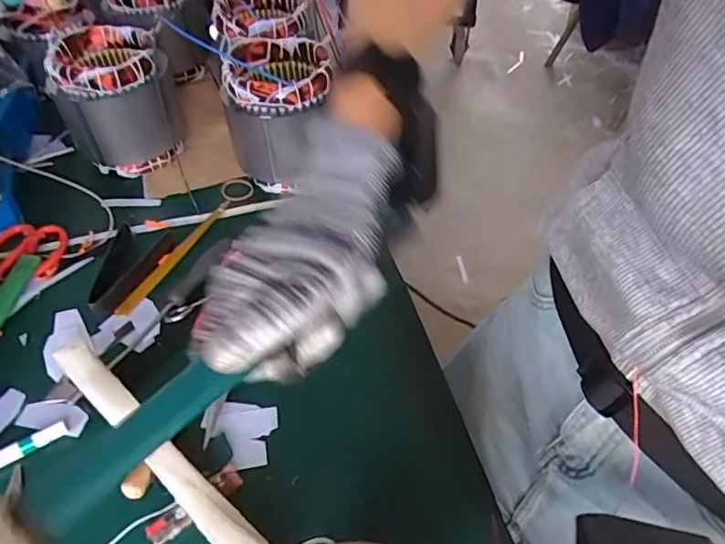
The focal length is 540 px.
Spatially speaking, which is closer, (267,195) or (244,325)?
(244,325)

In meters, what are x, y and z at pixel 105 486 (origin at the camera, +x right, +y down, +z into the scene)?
(-0.098, 0.082, 0.207)

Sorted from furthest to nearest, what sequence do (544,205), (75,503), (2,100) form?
(544,205)
(2,100)
(75,503)

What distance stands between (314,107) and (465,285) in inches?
40.91

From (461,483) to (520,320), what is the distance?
0.179 meters

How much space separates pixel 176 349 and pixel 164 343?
15 mm

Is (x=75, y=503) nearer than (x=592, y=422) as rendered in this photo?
Yes

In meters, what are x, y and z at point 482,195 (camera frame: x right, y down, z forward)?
(0.404, -0.257, 1.830)

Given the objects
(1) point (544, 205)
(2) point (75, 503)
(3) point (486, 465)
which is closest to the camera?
(2) point (75, 503)

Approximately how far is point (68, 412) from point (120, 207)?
288 mm

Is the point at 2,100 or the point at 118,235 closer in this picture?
the point at 118,235

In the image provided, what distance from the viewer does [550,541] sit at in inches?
20.09

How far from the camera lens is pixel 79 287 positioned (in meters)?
0.660

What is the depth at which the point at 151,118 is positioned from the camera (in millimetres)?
731

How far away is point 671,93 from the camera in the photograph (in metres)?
0.211

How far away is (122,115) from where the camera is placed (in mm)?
705

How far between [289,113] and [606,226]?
446 millimetres

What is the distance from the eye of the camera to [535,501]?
1.692 feet

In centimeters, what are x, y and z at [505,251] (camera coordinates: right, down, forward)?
(45.6, -6.6, 173.3)

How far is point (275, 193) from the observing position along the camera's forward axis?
0.745 meters

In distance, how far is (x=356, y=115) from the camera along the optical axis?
292 millimetres

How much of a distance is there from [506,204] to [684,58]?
168.8 centimetres

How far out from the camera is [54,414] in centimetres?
54.4
